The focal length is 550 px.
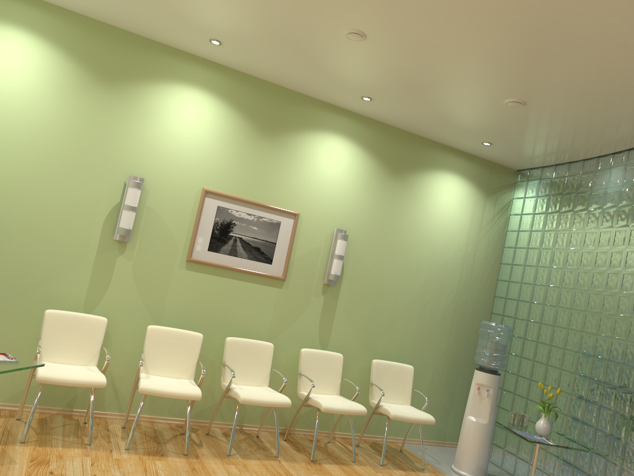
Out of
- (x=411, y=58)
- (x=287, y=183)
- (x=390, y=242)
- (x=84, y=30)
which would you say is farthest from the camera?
(x=390, y=242)

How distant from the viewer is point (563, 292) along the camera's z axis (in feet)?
18.3

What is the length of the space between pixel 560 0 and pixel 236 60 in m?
2.86

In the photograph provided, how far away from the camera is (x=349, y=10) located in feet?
12.0

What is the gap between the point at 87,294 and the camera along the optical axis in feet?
15.5

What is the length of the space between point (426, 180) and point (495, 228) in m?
1.12

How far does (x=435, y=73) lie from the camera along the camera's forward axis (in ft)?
14.3

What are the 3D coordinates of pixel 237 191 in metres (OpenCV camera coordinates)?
(-0.76, -0.45, 5.25)

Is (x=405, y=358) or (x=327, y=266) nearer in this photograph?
(x=327, y=266)

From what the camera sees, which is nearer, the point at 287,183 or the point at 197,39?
the point at 197,39

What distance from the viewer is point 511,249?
6455 millimetres

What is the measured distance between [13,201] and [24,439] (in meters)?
1.87

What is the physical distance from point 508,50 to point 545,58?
26 cm

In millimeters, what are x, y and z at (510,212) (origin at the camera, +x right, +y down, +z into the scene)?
(2326, -301, 6600)

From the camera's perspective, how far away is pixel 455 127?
5562 mm

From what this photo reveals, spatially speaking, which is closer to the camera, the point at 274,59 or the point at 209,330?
the point at 274,59

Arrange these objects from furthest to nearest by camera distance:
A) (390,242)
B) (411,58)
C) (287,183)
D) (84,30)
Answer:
(390,242), (287,183), (84,30), (411,58)

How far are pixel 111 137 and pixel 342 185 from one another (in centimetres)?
227

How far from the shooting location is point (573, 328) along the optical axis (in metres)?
5.33

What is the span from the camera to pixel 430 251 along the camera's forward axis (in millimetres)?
6169

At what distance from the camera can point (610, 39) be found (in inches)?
131

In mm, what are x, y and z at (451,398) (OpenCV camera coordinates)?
(1543, 1849, 6319)

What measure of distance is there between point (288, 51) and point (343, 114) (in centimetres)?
131
